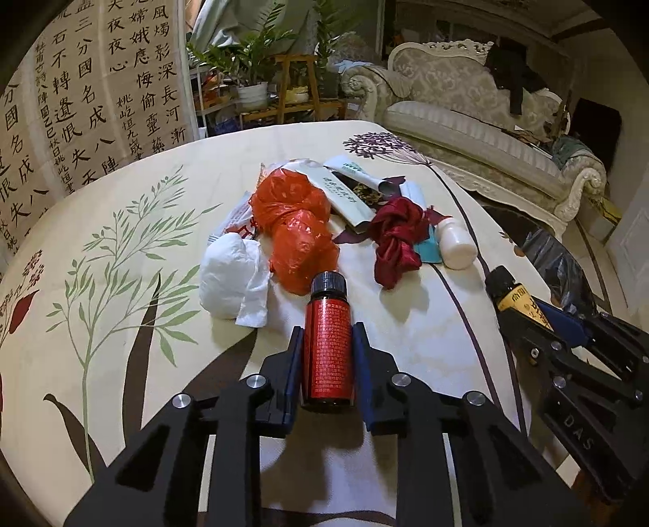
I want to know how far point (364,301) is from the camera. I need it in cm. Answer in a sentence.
The distance between the lens and point (364,301) is 14.5 cm.
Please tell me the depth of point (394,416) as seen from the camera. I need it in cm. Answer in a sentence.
From the viewpoint of this photo, point (394,416) is 6.3 cm away.
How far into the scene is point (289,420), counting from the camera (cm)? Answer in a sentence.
Seen from the camera, point (289,420) lies at a depth of 6.4 cm.
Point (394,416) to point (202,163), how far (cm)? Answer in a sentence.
The actual distance between point (394,416) and point (202,163) is close to 34.4 cm.
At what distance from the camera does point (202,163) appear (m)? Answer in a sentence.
Seen from the camera, point (202,163) lies at a depth of 0.281 m.
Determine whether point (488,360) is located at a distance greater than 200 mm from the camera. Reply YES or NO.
NO
